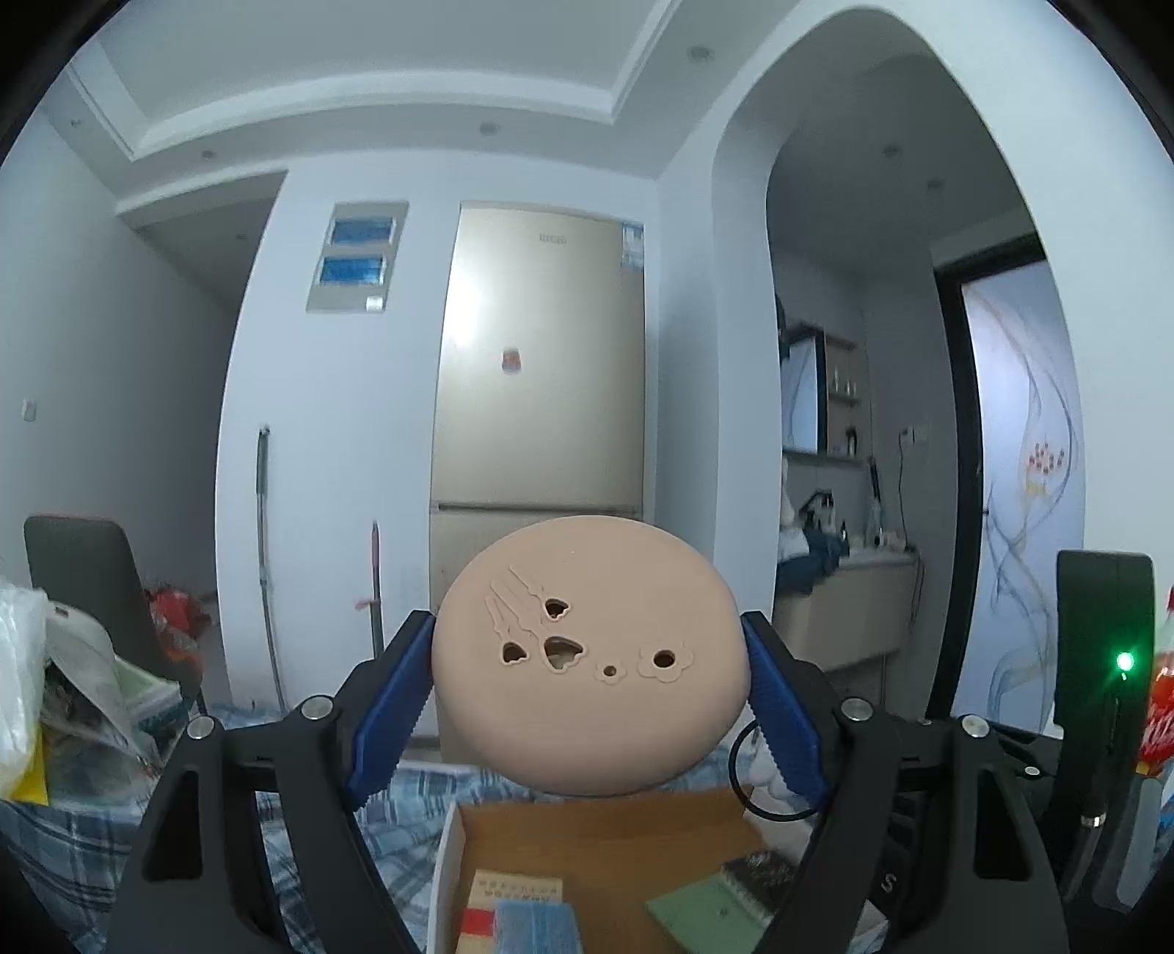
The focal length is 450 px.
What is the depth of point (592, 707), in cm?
8.8
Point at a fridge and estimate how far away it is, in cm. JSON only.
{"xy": [540, 392], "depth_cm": 107.5}
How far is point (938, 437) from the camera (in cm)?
158.8
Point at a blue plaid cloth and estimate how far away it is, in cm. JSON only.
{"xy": [393, 826], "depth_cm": 24.9}
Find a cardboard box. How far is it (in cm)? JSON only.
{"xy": [617, 853], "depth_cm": 25.7}
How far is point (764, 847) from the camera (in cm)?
25.0
